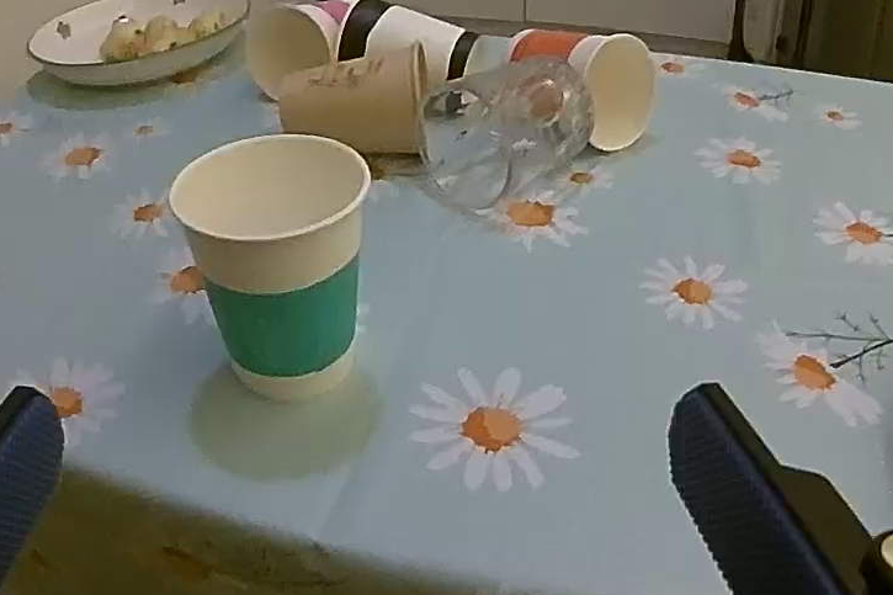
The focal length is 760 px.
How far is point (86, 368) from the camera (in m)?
0.323
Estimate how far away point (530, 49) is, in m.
0.484
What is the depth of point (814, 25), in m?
1.120
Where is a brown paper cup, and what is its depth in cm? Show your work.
Pixel: (359, 100)
Edges: (280, 94), (421, 98)
Size in the image = sqrt((421 - 280)^2 + (98 - 94)^2) = 141 px
True size: about 8.6 cm
Distance = focal length * true size / size in the image = 760 * 8.6 / 141 = 46.4 cm
